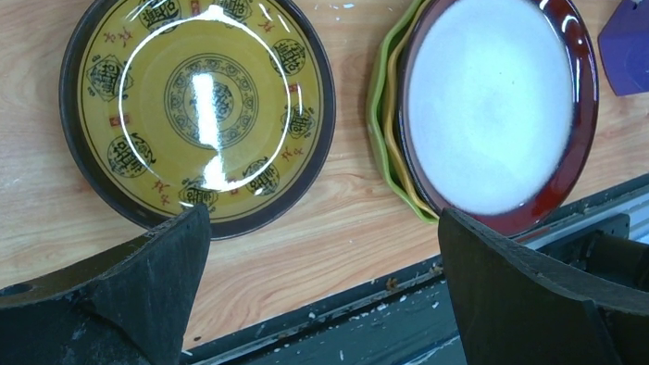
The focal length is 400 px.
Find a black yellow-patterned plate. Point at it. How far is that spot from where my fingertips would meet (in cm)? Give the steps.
Where the fingertips would meet: pixel (323, 214), depth ≈ 14.9 cm
Black yellow-patterned plate: pixel (196, 87), depth ≈ 22.4 cm
Ahead = object depth − fingertip depth = 22.4 − 14.9 = 7.5 cm
Right of the fingertips ≈ -7.2 cm
Down from the fingertips ≈ -6.2 cm
Distance = √(ahead² + right² + down²) = √(7.5² + (-7.2)² + (-6.2)²) = 12.1 cm
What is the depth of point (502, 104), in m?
0.313
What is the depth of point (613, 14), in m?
0.470
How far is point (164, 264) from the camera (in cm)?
10.6
